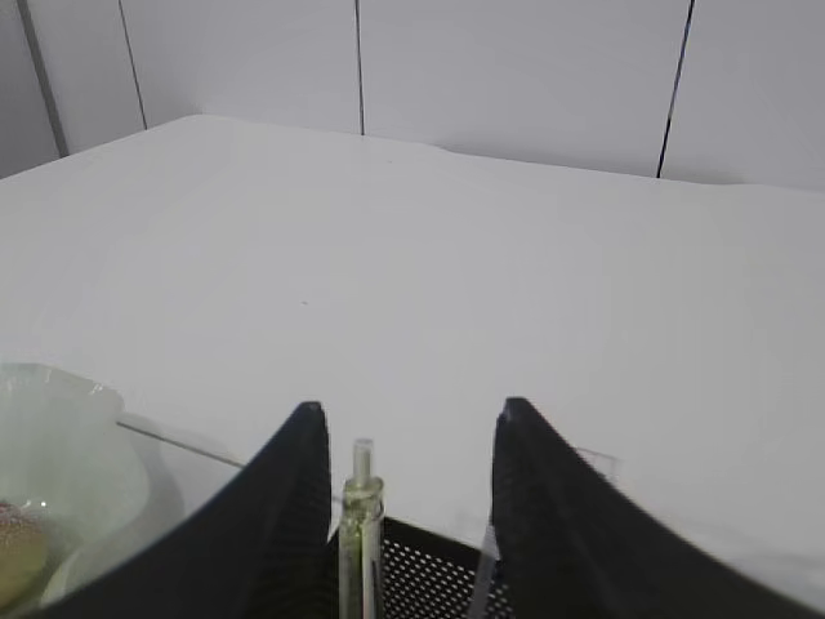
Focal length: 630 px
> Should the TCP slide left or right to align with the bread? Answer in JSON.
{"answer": "left"}
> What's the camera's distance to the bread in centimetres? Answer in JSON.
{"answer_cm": 25.9}
